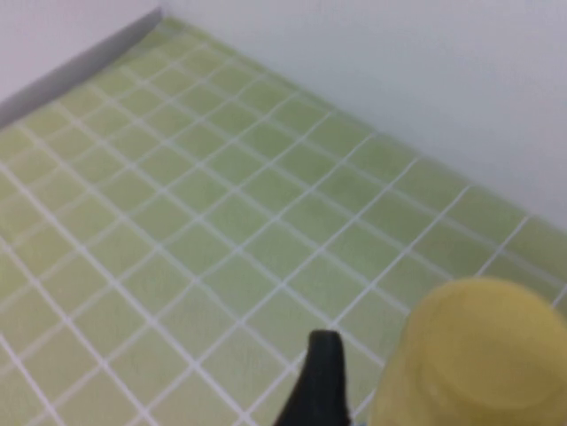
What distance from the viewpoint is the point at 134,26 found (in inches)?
25.35

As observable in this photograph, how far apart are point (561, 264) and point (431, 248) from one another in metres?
0.090

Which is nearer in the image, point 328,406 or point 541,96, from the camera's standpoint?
point 328,406

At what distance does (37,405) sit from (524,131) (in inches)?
14.63

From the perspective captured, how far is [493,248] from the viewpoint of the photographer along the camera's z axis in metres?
0.400

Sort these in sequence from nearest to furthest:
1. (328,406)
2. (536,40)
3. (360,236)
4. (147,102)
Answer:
1. (328,406)
2. (536,40)
3. (360,236)
4. (147,102)

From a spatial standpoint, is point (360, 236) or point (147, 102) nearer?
point (360, 236)

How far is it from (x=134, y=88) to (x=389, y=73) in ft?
0.976

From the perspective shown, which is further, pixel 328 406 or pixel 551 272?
pixel 551 272

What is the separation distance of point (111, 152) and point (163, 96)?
9.3cm

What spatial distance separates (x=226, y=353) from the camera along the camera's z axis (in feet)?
1.184

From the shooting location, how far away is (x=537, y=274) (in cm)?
38.2

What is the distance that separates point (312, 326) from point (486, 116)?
0.194 meters

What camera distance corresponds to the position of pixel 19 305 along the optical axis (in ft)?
1.344

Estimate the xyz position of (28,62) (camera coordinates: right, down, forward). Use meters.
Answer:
(-0.276, -0.175, 0.602)

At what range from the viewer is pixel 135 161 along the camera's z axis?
20.09 inches

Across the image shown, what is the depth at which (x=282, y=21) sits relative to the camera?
19.46 inches

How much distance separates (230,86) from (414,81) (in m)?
0.223

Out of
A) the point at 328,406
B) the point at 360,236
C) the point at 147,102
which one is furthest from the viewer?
the point at 147,102

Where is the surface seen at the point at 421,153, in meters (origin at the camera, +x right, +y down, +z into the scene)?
(0.127, -0.058, 0.473)

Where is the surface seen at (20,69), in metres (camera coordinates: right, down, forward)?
(-0.282, -0.165, 0.595)

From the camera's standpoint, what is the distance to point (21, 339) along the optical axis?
1.276ft

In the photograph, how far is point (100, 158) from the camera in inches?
20.44
